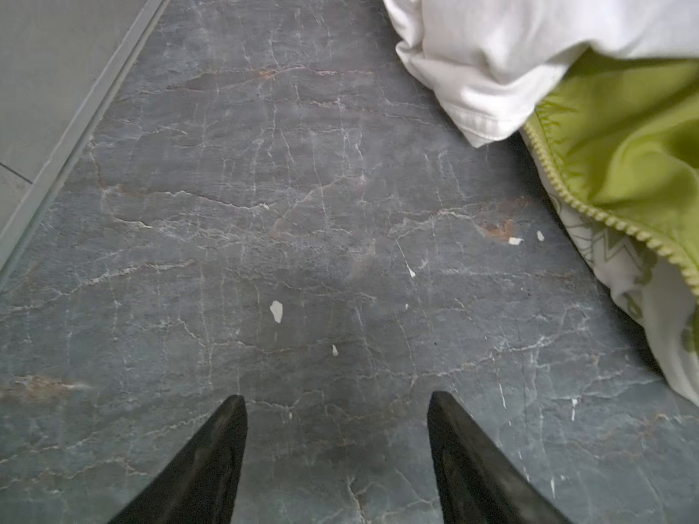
<question>Find the depth of the point at (x=608, y=146). Give it in cm. A rough figure will do.</question>
<answer>13</answer>
<question>From the camera, how far is the point at (x=295, y=445) in cm? A rough figure will do.</question>
<answer>13</answer>
<question>How far off is the point at (x=311, y=23) from whoever took this picture in cm? A rough figure will do.</question>
<answer>22</answer>
<question>Of the point at (x=138, y=351) and the point at (x=22, y=144), which one is farther from the camera?</question>
<answer>point at (x=22, y=144)</answer>
<question>camera to the point at (x=604, y=162) distance pls
Give it in cm. A rough figure will do.</question>
<answer>13</answer>
<question>Camera-to-point at (x=278, y=244) range in cm? A rough figure will do.</question>
<answer>16</answer>
